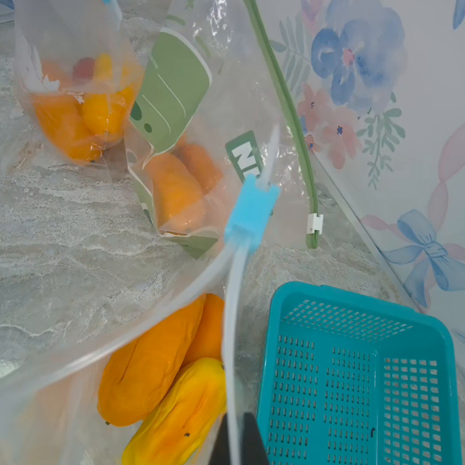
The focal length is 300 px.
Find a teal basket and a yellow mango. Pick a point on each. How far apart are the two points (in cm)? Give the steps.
Teal basket: at (359, 396), depth ≈ 46.3 cm
Yellow mango: at (175, 429), depth ≈ 26.0 cm
Difference in the image plane ≈ 25.0 cm
Depth difference = 46.3 - 26.0 = 20.3 cm
Total distance = sqrt(difference in the image plane^2 + depth difference^2) = sqrt(25.0^2 + 20.3^2) = 32.2 cm
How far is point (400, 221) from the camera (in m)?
0.504
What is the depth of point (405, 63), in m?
0.388
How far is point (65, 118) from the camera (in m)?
0.344
